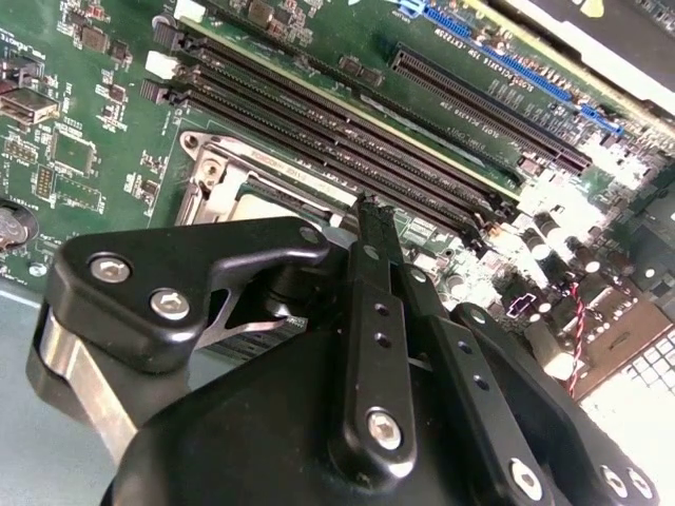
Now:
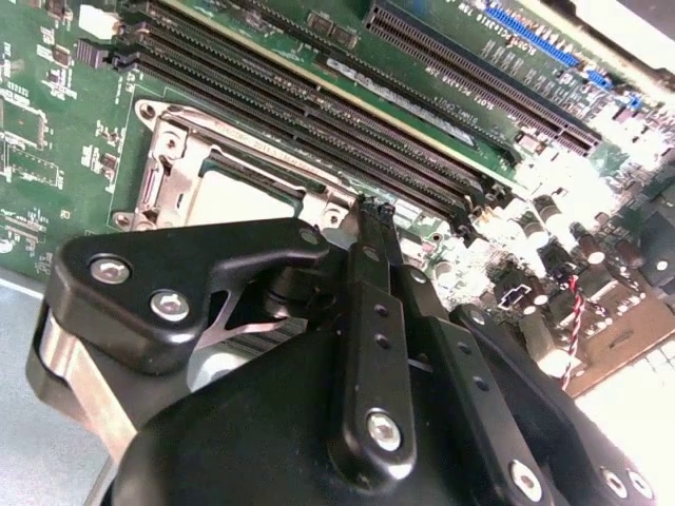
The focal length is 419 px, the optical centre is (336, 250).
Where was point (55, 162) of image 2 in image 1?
[99, 189]
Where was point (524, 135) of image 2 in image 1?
[525, 159]
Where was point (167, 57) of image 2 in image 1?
[213, 94]
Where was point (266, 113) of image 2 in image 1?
[299, 142]
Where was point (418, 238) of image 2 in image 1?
[432, 254]
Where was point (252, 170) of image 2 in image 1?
[284, 193]
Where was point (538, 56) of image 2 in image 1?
[535, 92]
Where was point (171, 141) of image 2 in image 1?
[212, 168]
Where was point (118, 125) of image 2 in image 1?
[162, 154]
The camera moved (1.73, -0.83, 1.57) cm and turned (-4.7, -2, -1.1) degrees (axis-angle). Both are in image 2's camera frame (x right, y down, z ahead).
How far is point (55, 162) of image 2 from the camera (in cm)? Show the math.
Match in image 1: (99, 189)
Lens distortion: small
Without the rotation = (99, 189) rotated by (4.7, 2, 1.1) degrees = (116, 150)
Disparity in x = 116 - 55 = 61 px
Pixels from centre = 116 - 336 = -220 px
Depth = (focal length × move right - pixels from centre × move ahead) / disparity = (419 × 1.73 - (-220) × 1.57) / 61 = (724.87 - (-345.4)) / 61 = 1070.27 / 61 = 17.5 cm
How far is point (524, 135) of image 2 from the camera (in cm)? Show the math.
Match in image 1: (525, 159)
Lens distortion: small
Without the rotation = (525, 159) rotated by (4.7, 2, 1.1) degrees = (549, 124)
Disparity in x = 549 - 524 = 25 px
Pixels from centre = 549 - 336 = 213 px
Depth = (focal length × move right - pixels from centre × move ahead) / disparity = (419 × 1.73 - 213 × 1.57) / 25 = (724.87 - 334.41) / 25 = 390.46 / 25 = 15.6 cm
